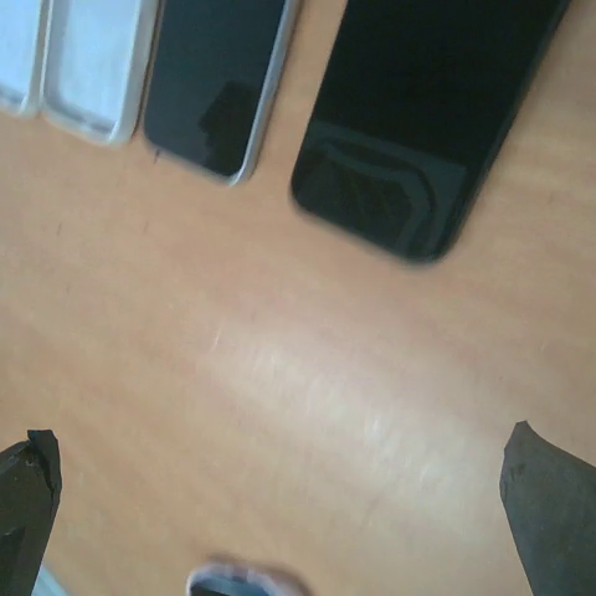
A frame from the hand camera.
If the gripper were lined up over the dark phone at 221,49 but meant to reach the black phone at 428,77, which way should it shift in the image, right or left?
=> Right
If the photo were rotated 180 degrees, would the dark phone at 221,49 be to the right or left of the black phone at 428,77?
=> Right
